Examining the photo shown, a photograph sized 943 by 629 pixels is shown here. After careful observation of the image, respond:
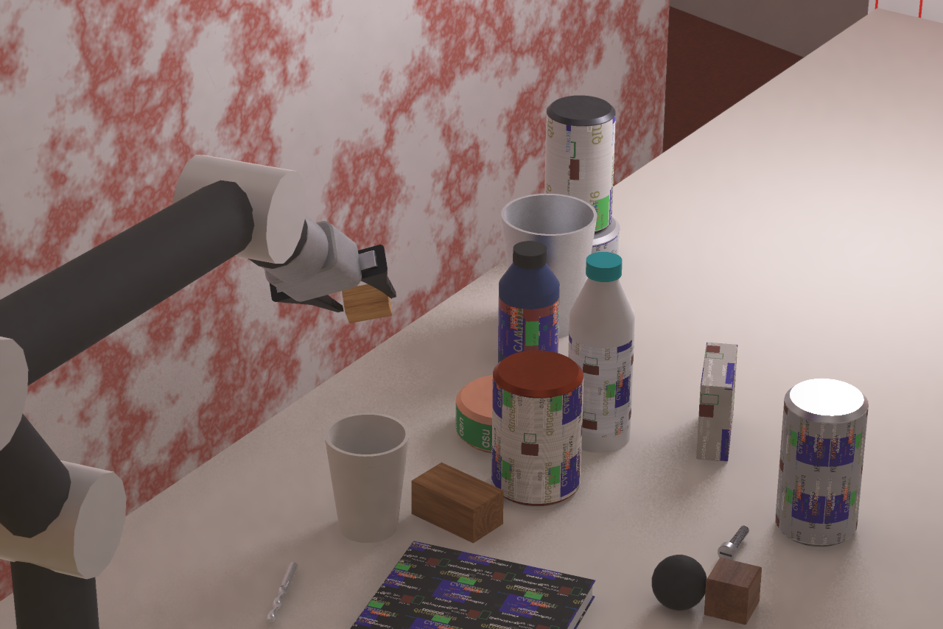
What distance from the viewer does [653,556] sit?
200.4 centimetres

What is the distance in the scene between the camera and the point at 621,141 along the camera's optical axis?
127.74 inches

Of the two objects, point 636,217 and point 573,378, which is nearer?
point 573,378

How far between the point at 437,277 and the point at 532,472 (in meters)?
0.925

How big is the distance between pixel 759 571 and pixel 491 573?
8.12 inches

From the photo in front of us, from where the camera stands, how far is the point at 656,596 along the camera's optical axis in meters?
1.931

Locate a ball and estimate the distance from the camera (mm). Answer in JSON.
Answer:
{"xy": [679, 582], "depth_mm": 1913}

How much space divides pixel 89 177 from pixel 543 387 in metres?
0.575

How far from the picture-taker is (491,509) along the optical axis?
6.641ft

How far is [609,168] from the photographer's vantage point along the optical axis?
240.7 cm

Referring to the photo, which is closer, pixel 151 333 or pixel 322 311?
pixel 151 333

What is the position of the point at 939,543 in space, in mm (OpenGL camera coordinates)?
(376, -184, -2022)

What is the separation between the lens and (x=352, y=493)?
1.992 metres

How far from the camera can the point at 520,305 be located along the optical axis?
222.5cm

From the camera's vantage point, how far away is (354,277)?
2.065 metres

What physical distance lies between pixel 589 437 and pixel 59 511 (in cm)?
61.6

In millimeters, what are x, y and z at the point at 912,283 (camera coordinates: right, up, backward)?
(424, 29, -2420)

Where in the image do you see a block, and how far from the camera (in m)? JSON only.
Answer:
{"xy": [457, 502], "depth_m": 2.014}

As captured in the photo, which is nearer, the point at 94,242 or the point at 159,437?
the point at 94,242
